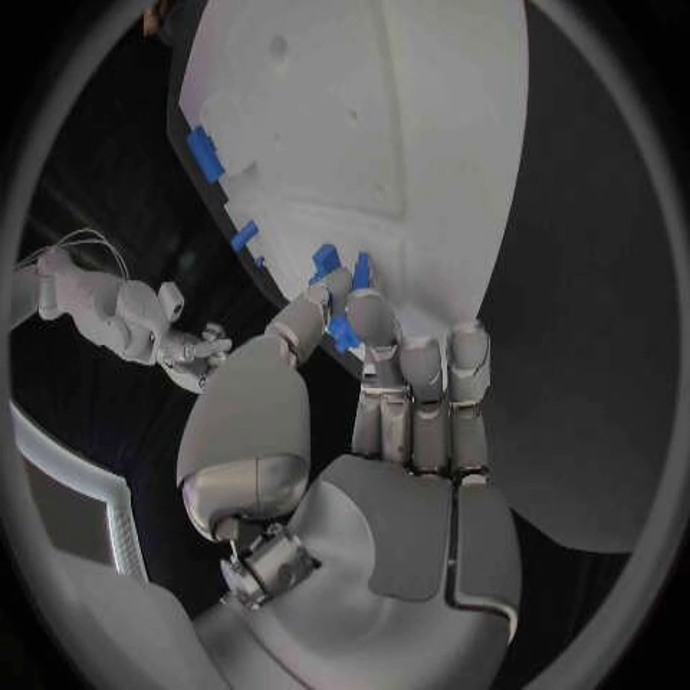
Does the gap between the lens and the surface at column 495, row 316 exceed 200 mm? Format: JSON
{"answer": false}
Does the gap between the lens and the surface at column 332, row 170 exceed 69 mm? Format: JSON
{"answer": true}
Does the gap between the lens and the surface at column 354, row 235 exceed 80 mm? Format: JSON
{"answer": true}
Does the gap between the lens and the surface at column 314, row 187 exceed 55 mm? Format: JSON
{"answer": true}
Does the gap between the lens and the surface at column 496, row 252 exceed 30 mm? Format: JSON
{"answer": true}
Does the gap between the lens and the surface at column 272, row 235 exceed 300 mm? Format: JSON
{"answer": false}
